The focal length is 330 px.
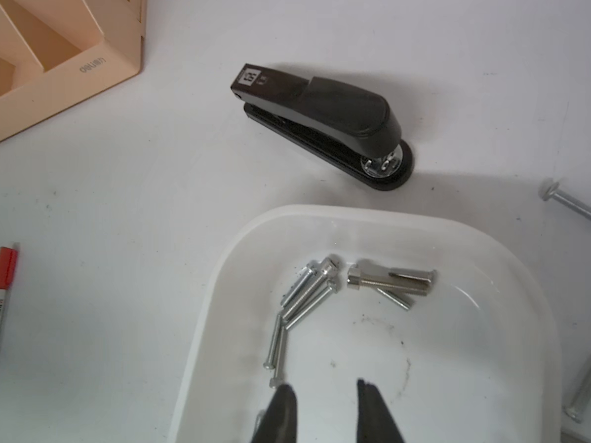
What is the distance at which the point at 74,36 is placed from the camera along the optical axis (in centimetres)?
38.3

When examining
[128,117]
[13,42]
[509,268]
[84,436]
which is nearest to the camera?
[509,268]

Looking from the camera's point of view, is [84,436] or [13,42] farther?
[13,42]

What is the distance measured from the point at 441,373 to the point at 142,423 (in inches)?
8.41

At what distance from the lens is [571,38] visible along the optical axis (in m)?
0.202

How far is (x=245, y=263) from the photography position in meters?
0.201

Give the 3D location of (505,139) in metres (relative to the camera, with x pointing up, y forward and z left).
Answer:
(0.049, 0.202, -0.135)

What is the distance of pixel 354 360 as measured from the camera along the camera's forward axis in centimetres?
20.4

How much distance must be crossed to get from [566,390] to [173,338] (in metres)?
0.251

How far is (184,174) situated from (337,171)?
142 millimetres

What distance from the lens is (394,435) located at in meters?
0.073

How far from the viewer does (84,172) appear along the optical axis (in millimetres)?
357

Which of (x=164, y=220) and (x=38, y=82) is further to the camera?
(x=38, y=82)

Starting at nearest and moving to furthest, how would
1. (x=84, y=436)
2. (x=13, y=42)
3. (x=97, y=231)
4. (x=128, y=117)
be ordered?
(x=84, y=436), (x=97, y=231), (x=128, y=117), (x=13, y=42)

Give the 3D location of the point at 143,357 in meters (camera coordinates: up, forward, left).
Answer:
(-0.098, 0.268, 0.117)

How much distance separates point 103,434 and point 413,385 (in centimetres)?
23.3

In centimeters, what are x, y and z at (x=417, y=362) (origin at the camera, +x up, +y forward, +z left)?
(-7.6, 19.0, -7.2)

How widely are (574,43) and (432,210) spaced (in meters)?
0.137

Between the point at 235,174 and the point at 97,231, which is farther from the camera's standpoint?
the point at 97,231

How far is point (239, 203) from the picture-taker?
0.270 meters

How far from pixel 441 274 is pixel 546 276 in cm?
5.4

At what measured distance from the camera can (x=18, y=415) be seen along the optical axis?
0.303 m

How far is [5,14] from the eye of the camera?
0.340 m
